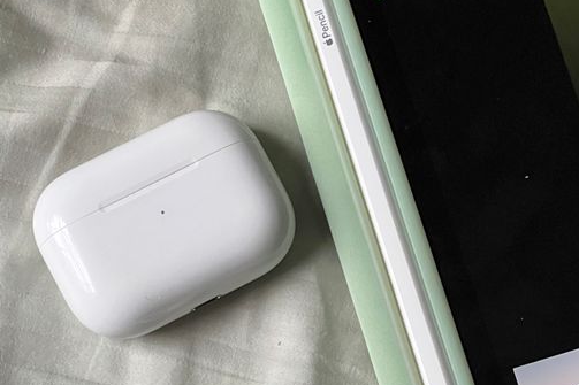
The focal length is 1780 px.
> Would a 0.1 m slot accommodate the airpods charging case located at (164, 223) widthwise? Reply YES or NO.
YES
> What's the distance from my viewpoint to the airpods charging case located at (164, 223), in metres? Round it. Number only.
0.44
